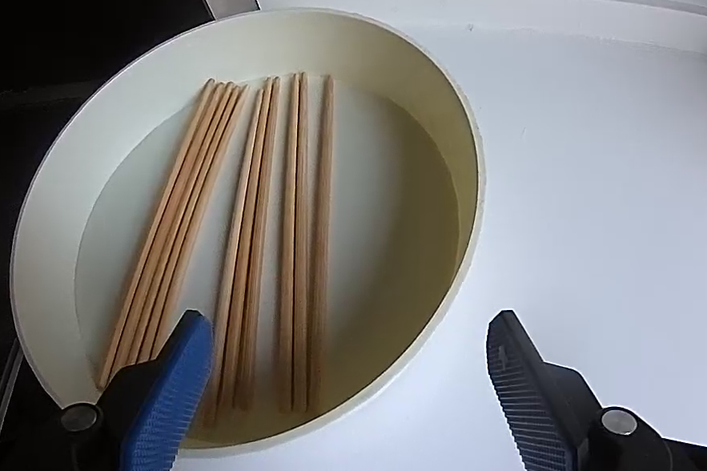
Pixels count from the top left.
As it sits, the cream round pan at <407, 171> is 7 cm tall.
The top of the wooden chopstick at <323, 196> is 3 cm above the work surface.
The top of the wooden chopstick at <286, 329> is 3 cm above the work surface.
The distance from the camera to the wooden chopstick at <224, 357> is 26 cm.
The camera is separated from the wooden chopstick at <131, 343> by 27 cm.
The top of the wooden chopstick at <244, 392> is 3 cm above the work surface.
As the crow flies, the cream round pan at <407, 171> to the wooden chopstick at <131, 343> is 20 cm.
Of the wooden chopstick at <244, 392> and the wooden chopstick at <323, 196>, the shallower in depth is the wooden chopstick at <244, 392>.
